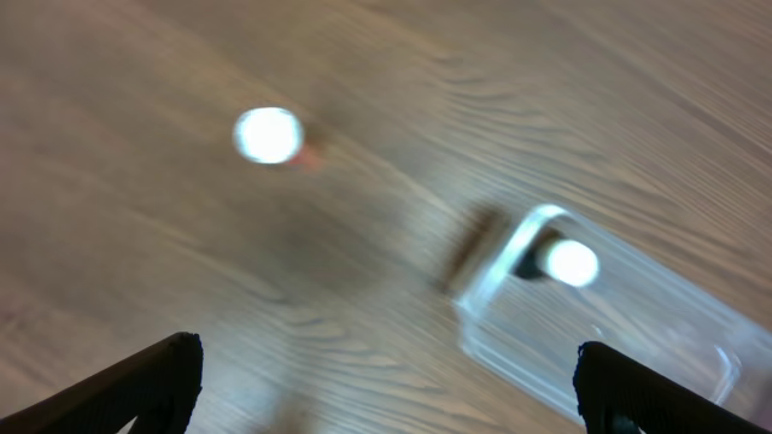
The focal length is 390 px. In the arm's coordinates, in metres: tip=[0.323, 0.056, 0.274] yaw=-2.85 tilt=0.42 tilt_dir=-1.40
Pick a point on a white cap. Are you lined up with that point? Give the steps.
White cap: pixel (269, 128)
Spot straight below the gripper: (371, 241)
Gap right in the picture: about -0.063 m
Gap up in the picture: about 0.081 m
Picture right, in the arm's axes = (cos(yaw), sin(yaw)) = (cos(-2.85), sin(-2.85)) = (-0.958, -0.287)
Picture up, in the arm's axes = (-sin(yaw), cos(yaw)) = (0.287, -0.958)
Move = gap right * picture right + gap up * picture up = -0.063 * (-0.958, -0.287) + 0.081 * (0.287, -0.958) = (0.084, -0.060) m
Target = tip + move = (0.323, 0.056) + (0.084, -0.060) = (0.407, -0.004) m
Distance to move = sqrt(0.084^2 + (-0.060)^2) = 0.103 m
Lined up (within 0.02 m)? 0.103 >= 0.02, so no
